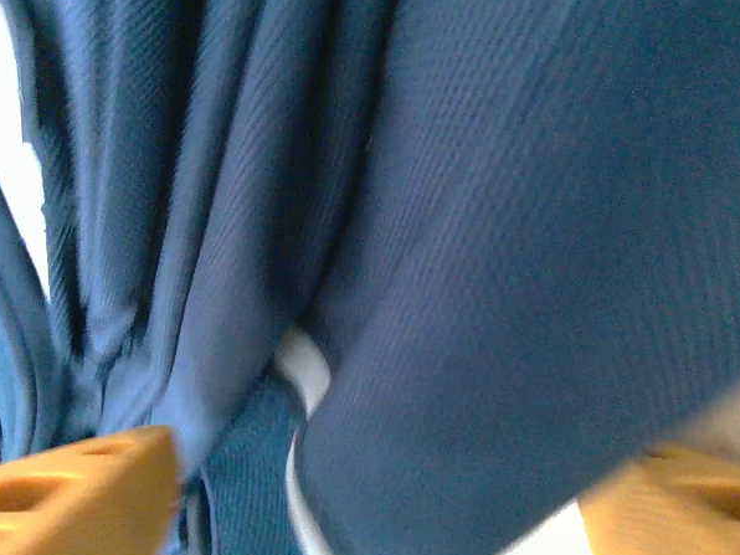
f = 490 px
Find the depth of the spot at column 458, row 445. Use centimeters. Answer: 7.3 centimeters.
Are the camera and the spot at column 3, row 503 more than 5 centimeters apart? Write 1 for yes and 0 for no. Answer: 1
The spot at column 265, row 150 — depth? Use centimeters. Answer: 8.1 centimeters.
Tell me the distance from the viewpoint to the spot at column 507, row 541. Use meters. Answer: 0.082 meters.
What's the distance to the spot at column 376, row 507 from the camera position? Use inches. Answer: 3.3 inches.
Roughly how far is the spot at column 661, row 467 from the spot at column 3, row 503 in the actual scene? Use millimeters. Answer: 98 millimeters.
